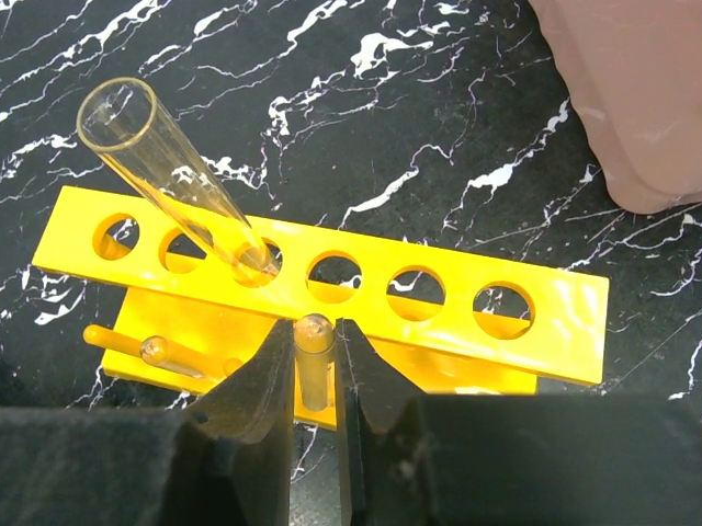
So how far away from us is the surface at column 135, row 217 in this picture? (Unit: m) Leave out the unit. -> 0.197
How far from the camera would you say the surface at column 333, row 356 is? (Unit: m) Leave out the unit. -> 0.127
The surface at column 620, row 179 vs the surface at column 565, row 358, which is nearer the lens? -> surface at column 565, row 358
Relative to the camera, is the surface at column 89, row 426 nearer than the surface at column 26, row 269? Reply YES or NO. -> YES
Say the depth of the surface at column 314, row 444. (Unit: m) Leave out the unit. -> 0.248
